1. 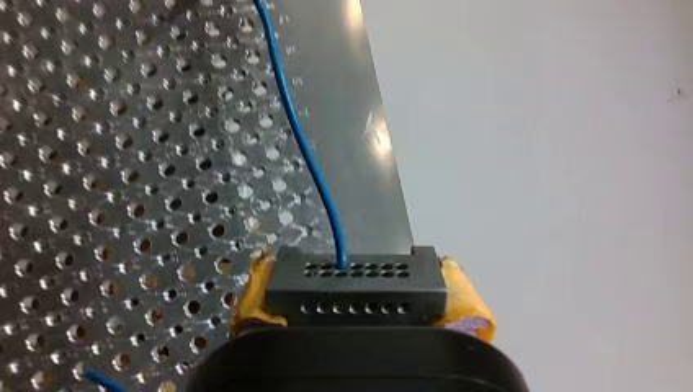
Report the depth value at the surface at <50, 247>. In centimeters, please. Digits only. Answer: 26.4
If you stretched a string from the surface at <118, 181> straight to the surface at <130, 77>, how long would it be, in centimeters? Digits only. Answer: 6.1
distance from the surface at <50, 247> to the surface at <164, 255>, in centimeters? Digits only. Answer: 5.8
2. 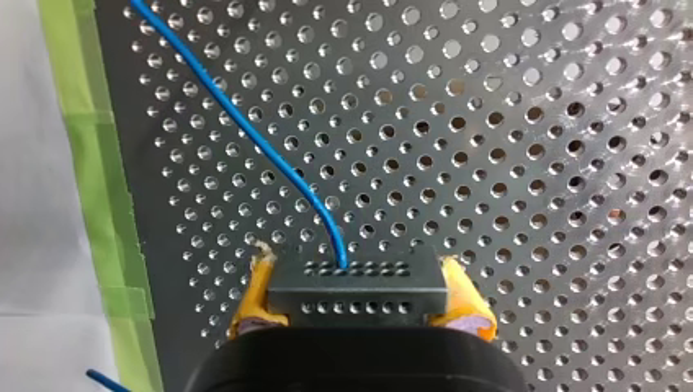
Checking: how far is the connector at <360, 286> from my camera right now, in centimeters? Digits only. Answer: 10.7
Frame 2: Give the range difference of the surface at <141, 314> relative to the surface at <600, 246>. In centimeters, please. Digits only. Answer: 9.0
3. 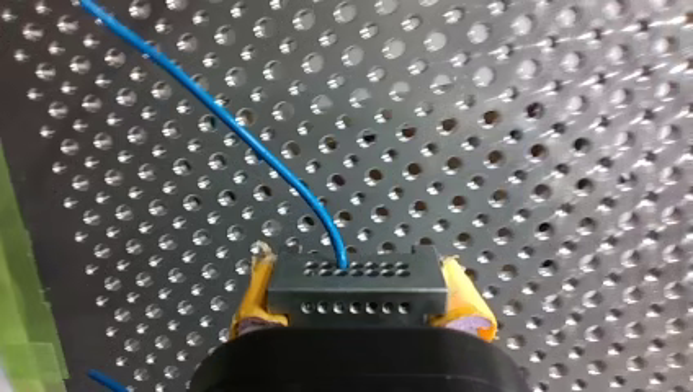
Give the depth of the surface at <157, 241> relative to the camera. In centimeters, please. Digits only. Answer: 27.5
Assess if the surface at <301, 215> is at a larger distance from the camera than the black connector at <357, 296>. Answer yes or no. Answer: Yes
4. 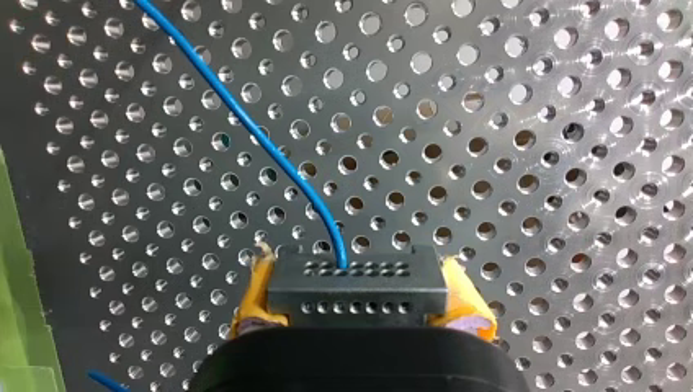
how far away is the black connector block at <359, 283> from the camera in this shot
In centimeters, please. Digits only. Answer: 11.0
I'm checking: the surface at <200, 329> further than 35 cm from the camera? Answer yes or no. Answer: No
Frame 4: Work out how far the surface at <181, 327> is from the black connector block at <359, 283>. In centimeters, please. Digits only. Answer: 19.0
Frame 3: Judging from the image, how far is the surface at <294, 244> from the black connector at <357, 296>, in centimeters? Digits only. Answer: 16.3
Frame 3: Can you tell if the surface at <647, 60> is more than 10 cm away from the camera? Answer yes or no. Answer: Yes
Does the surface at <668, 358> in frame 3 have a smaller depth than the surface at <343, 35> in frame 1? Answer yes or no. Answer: Yes
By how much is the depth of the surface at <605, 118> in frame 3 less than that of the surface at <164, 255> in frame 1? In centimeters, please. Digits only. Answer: 4.0
